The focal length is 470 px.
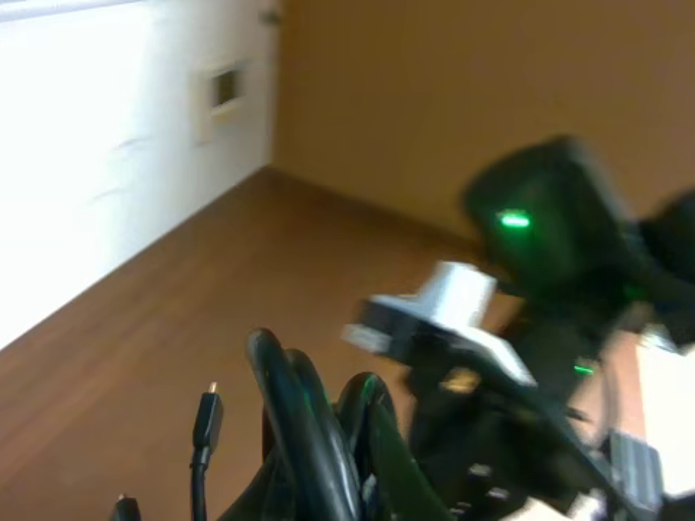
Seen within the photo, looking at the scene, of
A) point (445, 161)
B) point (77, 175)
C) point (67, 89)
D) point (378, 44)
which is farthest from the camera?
point (445, 161)

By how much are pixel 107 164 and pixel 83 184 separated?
46 mm

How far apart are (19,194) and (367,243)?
21.45 inches

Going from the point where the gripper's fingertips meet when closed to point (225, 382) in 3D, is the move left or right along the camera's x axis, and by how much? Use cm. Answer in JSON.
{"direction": "left", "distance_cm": 15.6}

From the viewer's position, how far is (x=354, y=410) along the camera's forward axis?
9.0 cm

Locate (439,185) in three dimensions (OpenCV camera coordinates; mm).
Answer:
(183, -148, 934)

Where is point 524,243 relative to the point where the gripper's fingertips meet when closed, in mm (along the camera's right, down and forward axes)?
(93, -43, 150)

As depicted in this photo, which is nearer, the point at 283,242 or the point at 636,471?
the point at 636,471

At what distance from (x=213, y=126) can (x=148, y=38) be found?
21.5cm

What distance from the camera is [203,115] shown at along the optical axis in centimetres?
79.2

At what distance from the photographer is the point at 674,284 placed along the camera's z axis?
0.757 feet

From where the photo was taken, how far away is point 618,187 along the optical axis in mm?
800

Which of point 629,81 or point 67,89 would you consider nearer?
point 67,89

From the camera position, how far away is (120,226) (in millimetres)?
710

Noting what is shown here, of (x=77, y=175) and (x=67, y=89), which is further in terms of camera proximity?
(x=77, y=175)

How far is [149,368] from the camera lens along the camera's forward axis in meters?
0.60

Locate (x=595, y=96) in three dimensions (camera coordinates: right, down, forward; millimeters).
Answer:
(398, -263, 745)

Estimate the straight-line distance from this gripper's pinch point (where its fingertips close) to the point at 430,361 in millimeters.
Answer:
125

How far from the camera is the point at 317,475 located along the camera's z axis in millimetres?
64

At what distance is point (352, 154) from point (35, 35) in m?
0.59

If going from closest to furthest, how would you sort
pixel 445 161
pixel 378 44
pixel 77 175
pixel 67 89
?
pixel 67 89
pixel 77 175
pixel 378 44
pixel 445 161

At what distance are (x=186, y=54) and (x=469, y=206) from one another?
609mm

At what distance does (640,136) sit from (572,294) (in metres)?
0.64

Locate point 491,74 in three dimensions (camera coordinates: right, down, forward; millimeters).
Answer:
(244, -316, 793)

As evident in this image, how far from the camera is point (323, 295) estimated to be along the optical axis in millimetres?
758

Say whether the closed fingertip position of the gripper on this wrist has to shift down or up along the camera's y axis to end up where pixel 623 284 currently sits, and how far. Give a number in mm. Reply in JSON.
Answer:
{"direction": "up", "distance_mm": 21}

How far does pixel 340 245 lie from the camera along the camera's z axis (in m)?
0.87
